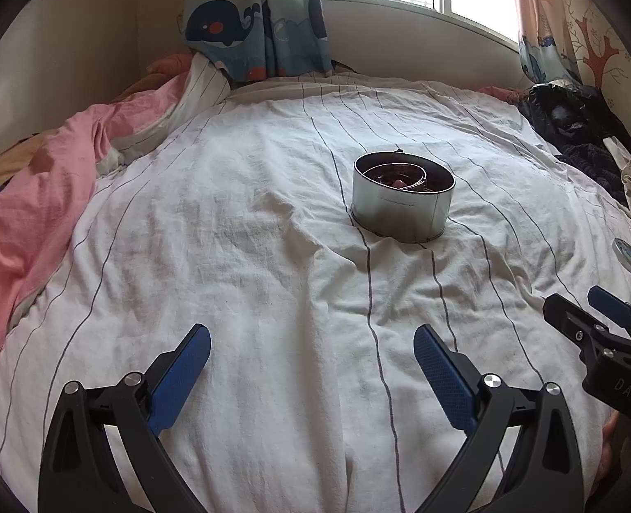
Question: please estimate depth for the point at (x=479, y=246)
(Unit: m)
Answer: 0.178 m or so.

Question: please estimate depth for the point at (x=321, y=56)
(Unit: m)
Answer: 0.713 m or so.

Question: please estimate depth for the point at (x=394, y=142)
(Unit: m)
Answer: 0.358 m or so.

Question: please estimate depth for the point at (x=307, y=421)
(Unit: m)
Answer: 0.095 m or so.

Question: please estimate depth for the point at (x=319, y=142)
(Unit: m)
Answer: 0.352 m or so.

Question: please estimate depth for the point at (x=484, y=268)
(Unit: m)
Answer: 0.166 m or so.

Question: In this picture, how far from the camera is the point at (x=432, y=72)? (Unit: m)
Answer: Estimated at 0.803 m.

